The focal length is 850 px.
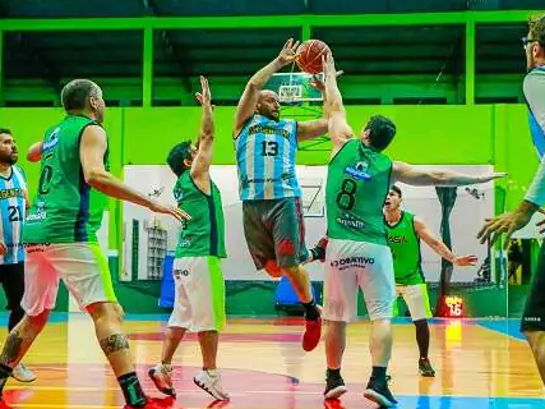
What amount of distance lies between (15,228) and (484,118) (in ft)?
55.9

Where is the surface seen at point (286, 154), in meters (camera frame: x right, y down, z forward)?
(0.11, -0.40, 6.69)

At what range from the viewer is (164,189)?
869 inches

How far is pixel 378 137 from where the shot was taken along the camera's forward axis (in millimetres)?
6085

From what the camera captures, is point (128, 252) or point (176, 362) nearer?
point (176, 362)

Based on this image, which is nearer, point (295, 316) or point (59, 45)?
point (295, 316)

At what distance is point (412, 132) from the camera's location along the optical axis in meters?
22.5

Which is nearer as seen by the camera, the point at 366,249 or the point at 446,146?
the point at 366,249

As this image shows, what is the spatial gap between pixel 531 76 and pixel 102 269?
2.61 m

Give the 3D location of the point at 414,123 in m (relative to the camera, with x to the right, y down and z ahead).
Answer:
(3.77, -2.16, 22.55)

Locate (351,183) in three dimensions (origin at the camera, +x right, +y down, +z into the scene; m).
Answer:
(0.56, -0.15, 6.00)

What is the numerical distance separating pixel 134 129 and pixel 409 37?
27.3 feet

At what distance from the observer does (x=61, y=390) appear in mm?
6387

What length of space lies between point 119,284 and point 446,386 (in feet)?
53.2

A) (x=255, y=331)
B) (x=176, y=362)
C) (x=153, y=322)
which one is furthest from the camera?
(x=153, y=322)

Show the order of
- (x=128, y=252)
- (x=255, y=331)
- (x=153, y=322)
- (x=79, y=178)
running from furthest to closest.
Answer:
(x=128, y=252), (x=153, y=322), (x=255, y=331), (x=79, y=178)

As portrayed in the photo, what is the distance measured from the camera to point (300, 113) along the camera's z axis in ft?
69.1

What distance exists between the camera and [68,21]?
2366 cm

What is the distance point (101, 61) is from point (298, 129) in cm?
2026

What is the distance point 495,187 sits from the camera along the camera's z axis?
21.5 meters

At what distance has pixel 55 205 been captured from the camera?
495 centimetres

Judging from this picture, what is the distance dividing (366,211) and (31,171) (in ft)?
60.8

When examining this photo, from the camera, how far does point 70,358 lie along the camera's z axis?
30.4 feet
